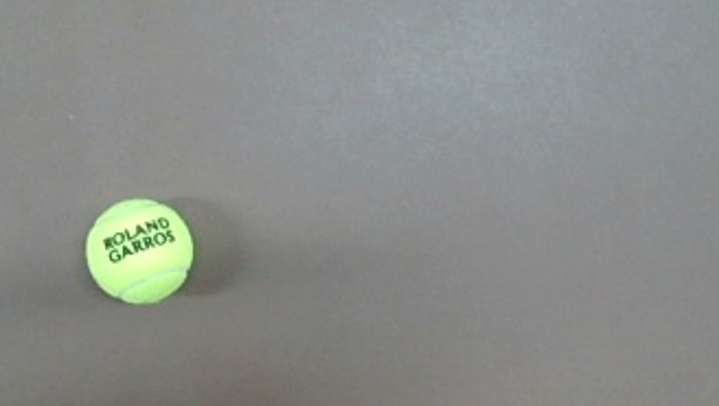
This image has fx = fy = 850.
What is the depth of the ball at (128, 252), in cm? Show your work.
Real span ≈ 6.5 cm
Edge pixels: (86, 252), (191, 252)
Span in pixels = 191 − 86 = 105 px
Distance = focal length × real span / span in pixels = 850 × 6.5 / 105 = 52.6 cm
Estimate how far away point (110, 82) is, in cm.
56.7
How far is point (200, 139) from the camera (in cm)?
57.5
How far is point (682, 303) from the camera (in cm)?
59.9
